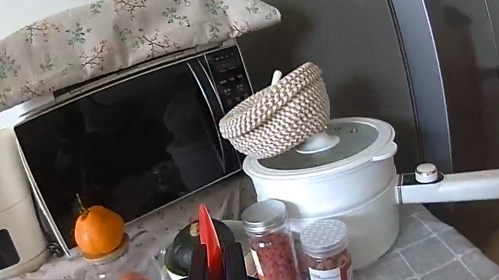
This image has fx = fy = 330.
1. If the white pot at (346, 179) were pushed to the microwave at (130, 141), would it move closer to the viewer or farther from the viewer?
farther
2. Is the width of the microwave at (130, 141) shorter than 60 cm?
yes
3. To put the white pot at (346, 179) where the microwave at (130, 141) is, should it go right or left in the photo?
left
